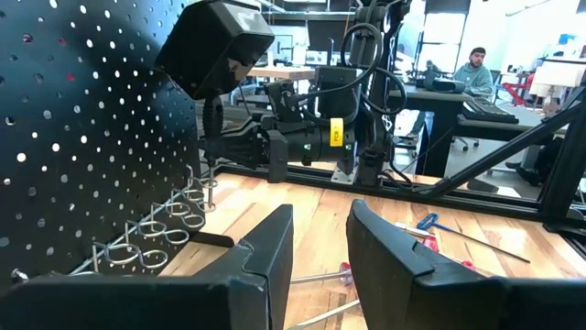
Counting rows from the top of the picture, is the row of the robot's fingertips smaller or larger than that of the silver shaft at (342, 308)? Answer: smaller
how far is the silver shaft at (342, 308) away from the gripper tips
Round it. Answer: 30cm
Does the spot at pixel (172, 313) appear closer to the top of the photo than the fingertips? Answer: no
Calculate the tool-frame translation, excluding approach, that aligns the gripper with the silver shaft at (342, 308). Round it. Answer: right by 5cm and down by 23cm
